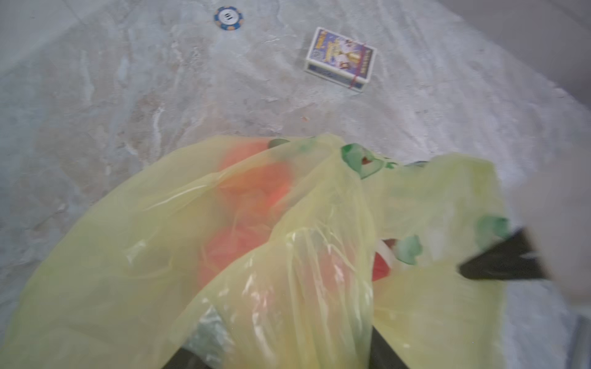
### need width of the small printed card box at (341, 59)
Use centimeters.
Approximately 9.1 centimeters.

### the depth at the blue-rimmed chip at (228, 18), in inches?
Approximately 11.4 inches.

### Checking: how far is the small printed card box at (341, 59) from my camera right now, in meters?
Approximately 0.286 meters.

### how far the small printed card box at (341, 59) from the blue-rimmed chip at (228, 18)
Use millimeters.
Approximately 167 millimeters.

